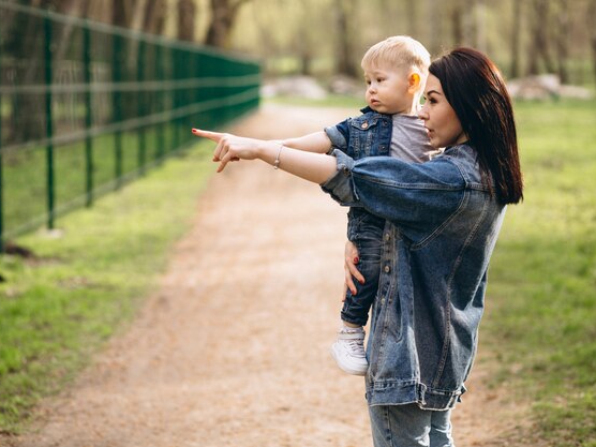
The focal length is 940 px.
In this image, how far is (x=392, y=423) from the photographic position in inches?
119

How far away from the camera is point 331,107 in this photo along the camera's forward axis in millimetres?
36459

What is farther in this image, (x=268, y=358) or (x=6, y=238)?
(x=6, y=238)

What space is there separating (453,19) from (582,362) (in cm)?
4404

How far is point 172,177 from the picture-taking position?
51.3 ft

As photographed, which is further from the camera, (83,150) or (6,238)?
(83,150)

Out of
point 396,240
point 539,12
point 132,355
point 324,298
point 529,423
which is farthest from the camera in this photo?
point 539,12

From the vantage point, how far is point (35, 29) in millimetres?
9535

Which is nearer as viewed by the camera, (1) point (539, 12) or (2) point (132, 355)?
(2) point (132, 355)

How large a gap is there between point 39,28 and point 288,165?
7.45 m

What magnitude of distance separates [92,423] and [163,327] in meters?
1.96

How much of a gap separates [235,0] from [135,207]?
2120cm

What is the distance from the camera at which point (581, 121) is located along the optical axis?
27866 mm

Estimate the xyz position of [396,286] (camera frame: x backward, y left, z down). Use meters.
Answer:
(-2.94, -0.30, 0.20)

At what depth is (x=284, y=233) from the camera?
10905mm

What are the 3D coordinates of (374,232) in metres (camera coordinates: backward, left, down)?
(-3.07, -0.25, 0.03)

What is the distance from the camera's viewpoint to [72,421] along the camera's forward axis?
4828mm

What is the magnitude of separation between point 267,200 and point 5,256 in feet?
18.1

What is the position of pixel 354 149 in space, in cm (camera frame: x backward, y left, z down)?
(-308, -18, -24)

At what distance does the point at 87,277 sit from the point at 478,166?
5770mm

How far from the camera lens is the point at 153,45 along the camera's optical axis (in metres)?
15.4

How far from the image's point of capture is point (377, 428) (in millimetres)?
3055

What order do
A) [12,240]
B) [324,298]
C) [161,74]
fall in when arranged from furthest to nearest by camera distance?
1. [161,74]
2. [12,240]
3. [324,298]
